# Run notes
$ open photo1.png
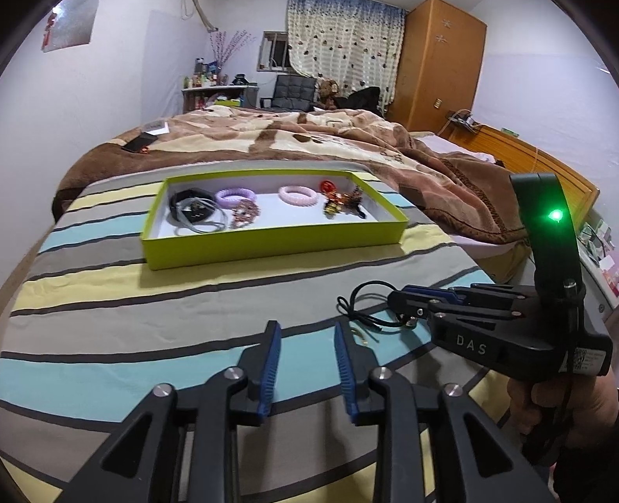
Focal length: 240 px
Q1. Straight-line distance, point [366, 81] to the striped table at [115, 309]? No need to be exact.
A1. Roughly 286 cm.

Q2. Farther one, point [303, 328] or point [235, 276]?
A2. Point [235, 276].

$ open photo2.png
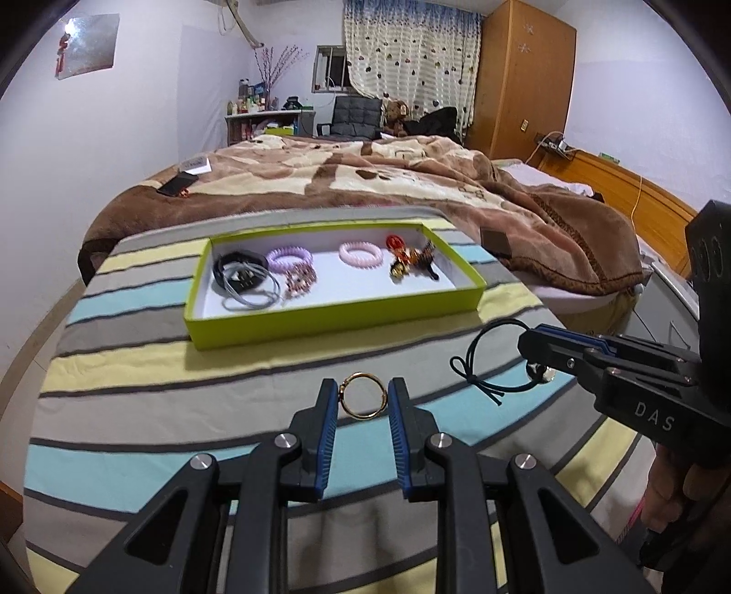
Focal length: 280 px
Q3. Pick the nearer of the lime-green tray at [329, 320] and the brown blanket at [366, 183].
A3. The lime-green tray.

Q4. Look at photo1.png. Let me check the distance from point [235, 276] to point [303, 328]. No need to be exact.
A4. Roughly 7 cm.

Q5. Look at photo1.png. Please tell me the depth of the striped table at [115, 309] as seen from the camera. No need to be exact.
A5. Roughly 14 cm.

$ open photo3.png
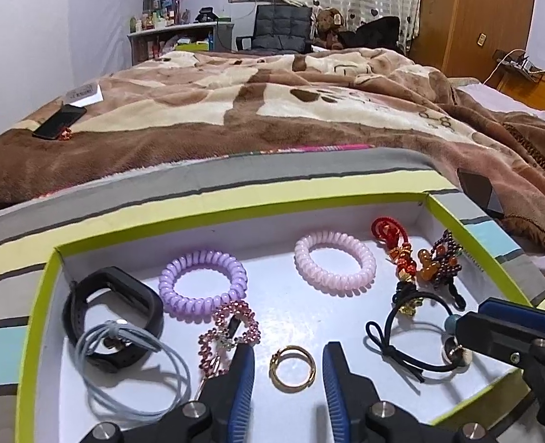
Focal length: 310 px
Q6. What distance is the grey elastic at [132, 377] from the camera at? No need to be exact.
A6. Roughly 13 cm.

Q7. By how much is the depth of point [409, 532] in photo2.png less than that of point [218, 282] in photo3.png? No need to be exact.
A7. 6 cm.

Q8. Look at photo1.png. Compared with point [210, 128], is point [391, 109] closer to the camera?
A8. No.

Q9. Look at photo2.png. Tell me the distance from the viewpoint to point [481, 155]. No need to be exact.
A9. Roughly 118 cm.

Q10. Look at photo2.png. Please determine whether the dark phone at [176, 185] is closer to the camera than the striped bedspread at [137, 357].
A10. No.

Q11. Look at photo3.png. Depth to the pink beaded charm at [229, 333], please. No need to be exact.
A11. Roughly 15 cm.

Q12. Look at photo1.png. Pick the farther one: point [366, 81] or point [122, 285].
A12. Point [366, 81].

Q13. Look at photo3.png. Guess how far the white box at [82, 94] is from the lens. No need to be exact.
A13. Roughly 70 cm.

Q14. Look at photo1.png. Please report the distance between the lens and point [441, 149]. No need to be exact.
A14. Roughly 129 cm.

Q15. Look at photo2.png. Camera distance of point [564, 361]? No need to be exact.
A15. Roughly 12 cm.

